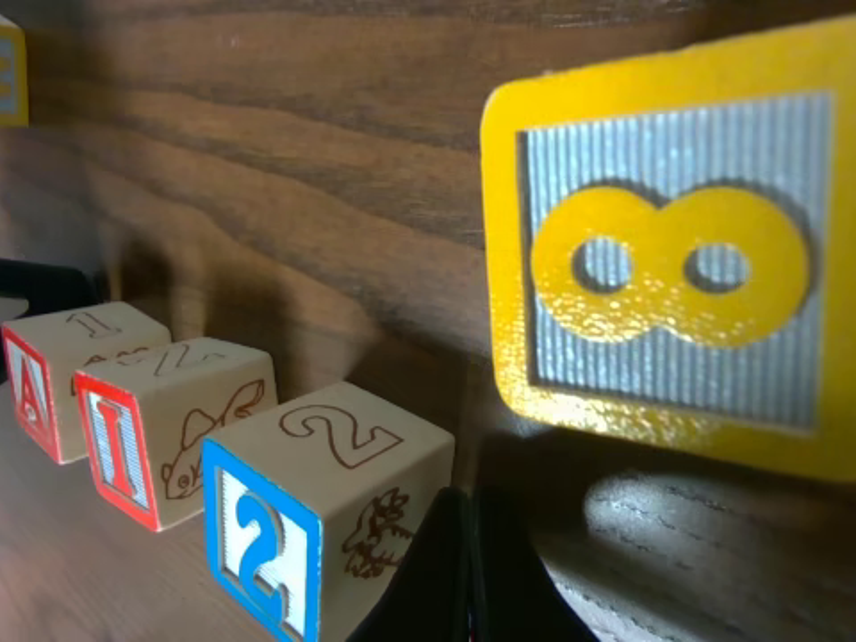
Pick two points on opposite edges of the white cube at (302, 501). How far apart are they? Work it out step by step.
Physical size ≈ 3.9 cm
Edge pixels: (243, 602), (368, 392)
Apparent size = √((368 - 243)² + (602 - 392)²) = 244 px
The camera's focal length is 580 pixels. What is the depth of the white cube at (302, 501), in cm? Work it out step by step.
Distance from the camera = focal length · physical size / apparent size = 580 · 3.9 / 244 = 9.3 cm
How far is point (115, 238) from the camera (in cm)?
16.4
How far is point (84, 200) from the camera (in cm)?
17.1
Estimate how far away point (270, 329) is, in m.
0.126
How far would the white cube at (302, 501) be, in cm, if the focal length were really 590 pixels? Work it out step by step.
Distance from the camera = focal length · physical size / apparent size = 590 · 3.9 / 244 = 9.4 cm
